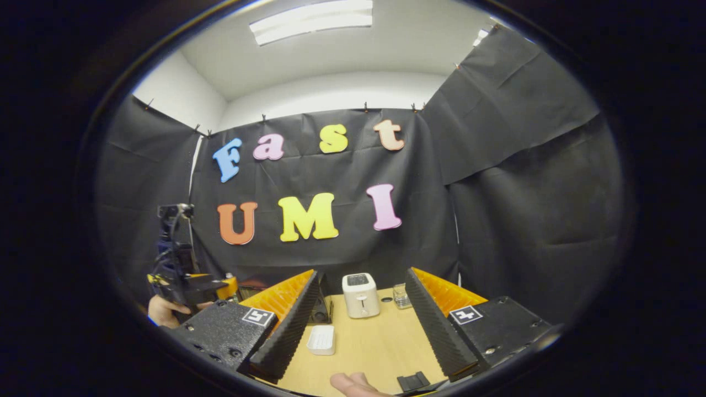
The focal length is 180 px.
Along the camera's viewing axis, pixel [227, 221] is 941 millimetres out.
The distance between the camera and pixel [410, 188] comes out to 1075 millimetres.
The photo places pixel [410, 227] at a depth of 1030 millimetres.
